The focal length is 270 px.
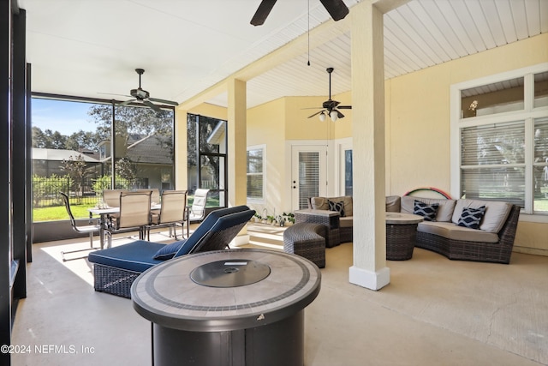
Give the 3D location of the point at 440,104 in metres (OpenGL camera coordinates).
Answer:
(3.21, 1.52, -5.18)

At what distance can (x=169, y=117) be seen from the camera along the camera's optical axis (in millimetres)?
7102

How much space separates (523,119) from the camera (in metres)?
4.36

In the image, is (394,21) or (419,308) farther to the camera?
(394,21)

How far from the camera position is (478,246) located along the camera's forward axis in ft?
12.6

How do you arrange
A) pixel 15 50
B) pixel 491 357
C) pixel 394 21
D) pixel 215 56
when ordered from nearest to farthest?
pixel 491 357 → pixel 15 50 → pixel 394 21 → pixel 215 56

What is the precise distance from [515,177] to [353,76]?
3604mm

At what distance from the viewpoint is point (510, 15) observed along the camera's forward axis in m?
3.63

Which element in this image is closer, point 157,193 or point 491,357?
point 491,357

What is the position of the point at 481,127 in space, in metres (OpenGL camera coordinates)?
(3.71, 0.99, -4.81)

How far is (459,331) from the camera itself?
212 cm

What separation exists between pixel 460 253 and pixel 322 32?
3652mm

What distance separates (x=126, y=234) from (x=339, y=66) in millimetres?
5757

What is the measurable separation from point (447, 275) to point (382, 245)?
1.08 m

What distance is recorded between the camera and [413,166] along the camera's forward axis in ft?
18.3

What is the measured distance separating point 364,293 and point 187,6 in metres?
3.73

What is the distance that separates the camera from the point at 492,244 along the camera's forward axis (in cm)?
376

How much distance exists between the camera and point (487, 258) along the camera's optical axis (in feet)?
12.5

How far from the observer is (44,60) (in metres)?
4.41

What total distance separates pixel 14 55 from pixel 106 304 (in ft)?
8.82

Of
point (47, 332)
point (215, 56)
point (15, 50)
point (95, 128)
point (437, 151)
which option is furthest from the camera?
point (95, 128)

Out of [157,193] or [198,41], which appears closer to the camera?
[198,41]

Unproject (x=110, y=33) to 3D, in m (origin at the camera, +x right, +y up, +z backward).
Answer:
(-2.21, 2.02, -3.65)
